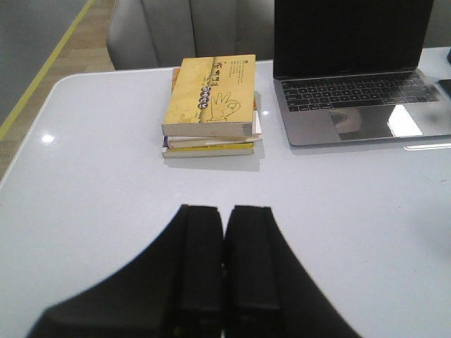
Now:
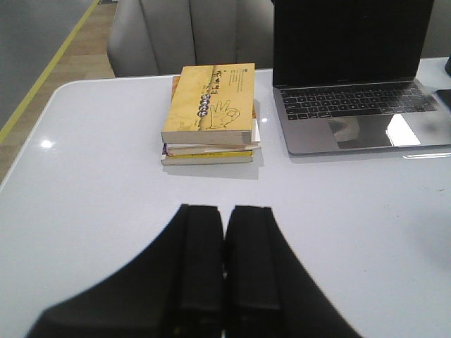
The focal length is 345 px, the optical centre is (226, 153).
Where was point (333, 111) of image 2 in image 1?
[335, 102]
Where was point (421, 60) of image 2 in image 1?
[424, 50]
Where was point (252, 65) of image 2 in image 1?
[253, 56]
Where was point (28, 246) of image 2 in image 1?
[30, 239]
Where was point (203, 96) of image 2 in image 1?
[203, 88]
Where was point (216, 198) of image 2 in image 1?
[217, 190]
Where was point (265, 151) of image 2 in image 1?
[266, 143]
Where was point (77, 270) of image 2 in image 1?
[79, 263]
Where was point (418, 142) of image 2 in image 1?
[420, 133]
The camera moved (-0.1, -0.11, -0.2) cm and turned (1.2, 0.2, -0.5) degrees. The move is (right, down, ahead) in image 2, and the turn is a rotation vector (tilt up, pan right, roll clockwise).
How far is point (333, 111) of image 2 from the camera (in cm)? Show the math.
In image 1: (335, 102)
Lens distortion: small
Corrected for the turn = (335, 102) rotated by (-1.2, -0.2, 0.5) degrees = (334, 110)
Parallax in x = 334 - 333 = 1 px, too small to triangulate
Estimated depth ~ 65.8 cm
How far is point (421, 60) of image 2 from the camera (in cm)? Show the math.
In image 1: (424, 50)
Lens distortion: small
Corrected for the turn = (424, 50) rotated by (-1.2, -0.2, 0.5) degrees = (422, 60)
Parallax in x = 422 - 421 = 1 px, too small to triangulate
Estimated depth ~ 80.5 cm
